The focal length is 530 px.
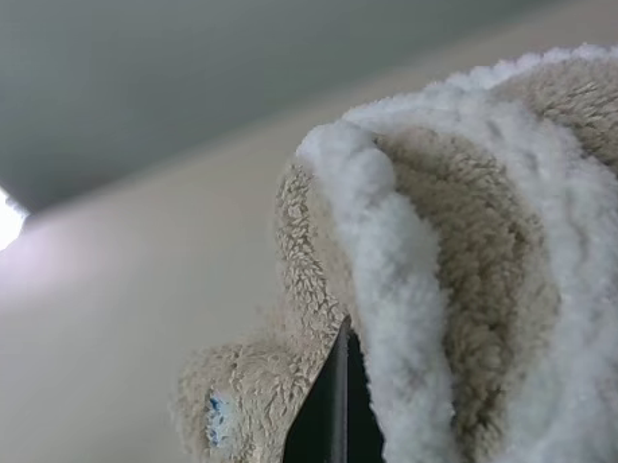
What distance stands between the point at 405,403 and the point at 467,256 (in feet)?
0.071

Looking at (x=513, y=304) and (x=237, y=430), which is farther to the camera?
(x=237, y=430)

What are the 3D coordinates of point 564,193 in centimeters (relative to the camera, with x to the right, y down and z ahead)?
(3.1, -0.5, 6.3)

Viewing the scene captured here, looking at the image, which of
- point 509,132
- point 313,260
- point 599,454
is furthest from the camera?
point 313,260

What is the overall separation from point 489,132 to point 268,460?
85mm

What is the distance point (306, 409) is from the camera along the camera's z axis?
67 millimetres

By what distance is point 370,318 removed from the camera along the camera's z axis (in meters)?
0.064

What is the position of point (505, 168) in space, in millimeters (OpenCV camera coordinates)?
(26, -8, 70)

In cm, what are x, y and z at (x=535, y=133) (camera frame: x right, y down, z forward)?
(3.0, -1.3, 7.0)

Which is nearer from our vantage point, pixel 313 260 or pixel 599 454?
pixel 599 454

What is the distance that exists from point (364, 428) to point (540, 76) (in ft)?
0.216

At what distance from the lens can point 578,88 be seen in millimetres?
84

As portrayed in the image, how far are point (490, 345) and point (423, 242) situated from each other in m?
0.015

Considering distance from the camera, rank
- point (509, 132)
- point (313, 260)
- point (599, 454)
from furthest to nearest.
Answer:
1. point (313, 260)
2. point (509, 132)
3. point (599, 454)

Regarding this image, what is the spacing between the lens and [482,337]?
6.3 centimetres

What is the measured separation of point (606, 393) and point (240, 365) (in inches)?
3.84

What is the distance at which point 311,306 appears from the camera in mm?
115

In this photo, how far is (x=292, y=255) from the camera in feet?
0.383

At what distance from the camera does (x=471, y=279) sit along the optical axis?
6.8 cm

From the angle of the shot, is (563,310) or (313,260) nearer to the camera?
(563,310)

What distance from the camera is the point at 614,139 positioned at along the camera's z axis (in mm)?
76

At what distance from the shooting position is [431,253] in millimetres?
66

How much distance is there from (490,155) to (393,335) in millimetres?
29
